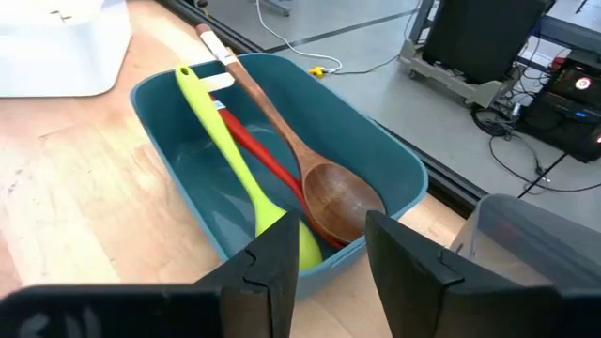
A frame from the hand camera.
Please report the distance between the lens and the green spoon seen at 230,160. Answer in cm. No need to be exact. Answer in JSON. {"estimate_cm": 23}
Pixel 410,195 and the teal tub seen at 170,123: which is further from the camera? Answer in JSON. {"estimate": "teal tub seen at 170,123"}
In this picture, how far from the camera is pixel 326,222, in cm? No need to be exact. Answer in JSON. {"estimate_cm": 22}
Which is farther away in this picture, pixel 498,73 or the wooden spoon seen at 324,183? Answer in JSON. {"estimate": "pixel 498,73"}
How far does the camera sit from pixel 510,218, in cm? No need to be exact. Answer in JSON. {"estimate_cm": 20}
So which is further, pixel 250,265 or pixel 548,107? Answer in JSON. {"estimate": "pixel 548,107"}
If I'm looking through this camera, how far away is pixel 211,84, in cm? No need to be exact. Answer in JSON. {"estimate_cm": 27}
